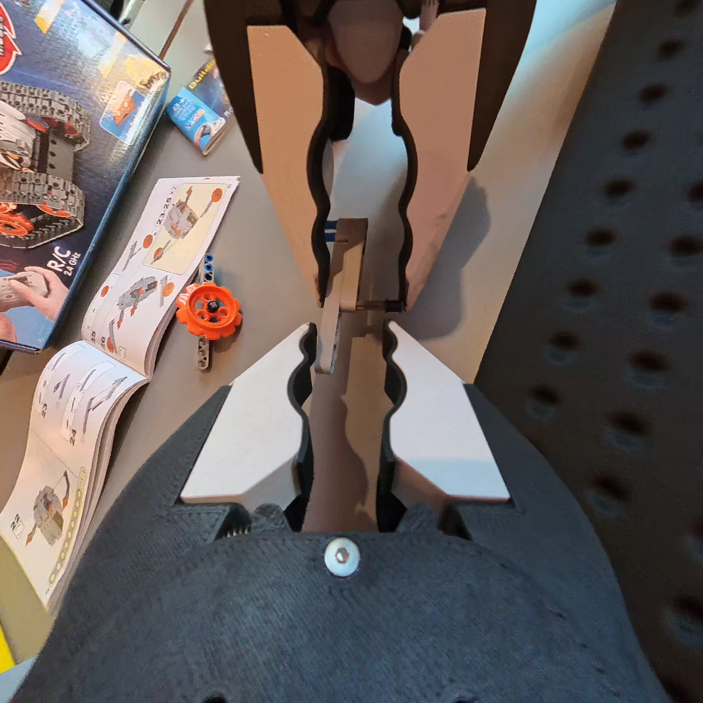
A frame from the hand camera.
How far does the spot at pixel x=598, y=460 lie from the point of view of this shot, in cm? The photo places the spot at pixel x=598, y=460 at a depth of 10 centimeters.
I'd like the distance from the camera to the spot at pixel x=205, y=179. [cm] By my estimate, the spot at pixel x=205, y=179 is 27 centimeters from the camera.
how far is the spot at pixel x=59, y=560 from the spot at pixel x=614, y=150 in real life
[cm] The actual distance between the spot at pixel x=614, y=150 and the spot at pixel x=59, y=560 is close to 42 centimeters.
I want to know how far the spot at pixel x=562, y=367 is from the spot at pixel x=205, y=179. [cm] Between the spot at pixel x=562, y=367 and the spot at pixel x=205, y=179, the distance is 32 centimeters.
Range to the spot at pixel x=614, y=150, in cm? Looking through the camera, the spot at pixel x=614, y=150 is about 12 centimeters away.
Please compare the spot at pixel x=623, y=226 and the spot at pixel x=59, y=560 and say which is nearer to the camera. Of the spot at pixel x=623, y=226 and the spot at pixel x=59, y=560, nearest the camera position is the spot at pixel x=623, y=226.
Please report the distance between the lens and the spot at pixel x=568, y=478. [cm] The z-distance from the camera to the spot at pixel x=568, y=478 is 10 centimeters.
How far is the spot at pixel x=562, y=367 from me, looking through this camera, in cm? The camera's distance to the spot at pixel x=562, y=367 comes out to 11 centimeters.
